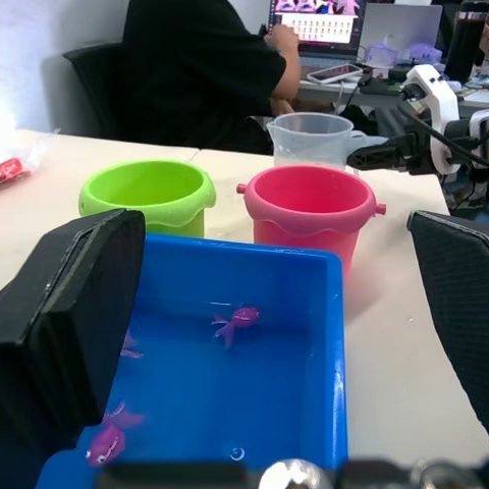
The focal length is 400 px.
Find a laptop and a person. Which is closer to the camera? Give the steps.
Laptop: pixel (322, 23), depth ~ 127.5 cm
Person: pixel (210, 61), depth ~ 94.5 cm
Compare the depths: 94.5 < 127.5
Answer: person
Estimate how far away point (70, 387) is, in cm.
6.4
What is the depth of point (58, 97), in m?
0.86
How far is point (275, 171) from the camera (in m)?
0.39
